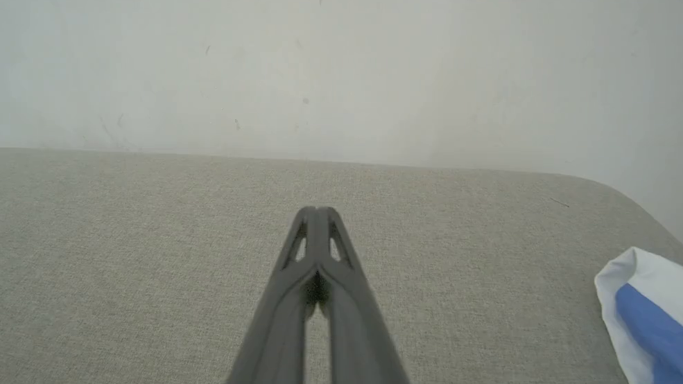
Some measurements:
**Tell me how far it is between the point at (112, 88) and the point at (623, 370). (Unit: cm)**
74.3 cm.

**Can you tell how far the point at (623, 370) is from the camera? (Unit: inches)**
9.3 in.

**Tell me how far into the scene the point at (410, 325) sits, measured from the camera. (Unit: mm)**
254 mm.

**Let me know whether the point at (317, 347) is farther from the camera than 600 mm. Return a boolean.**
False

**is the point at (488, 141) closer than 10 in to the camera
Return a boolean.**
False

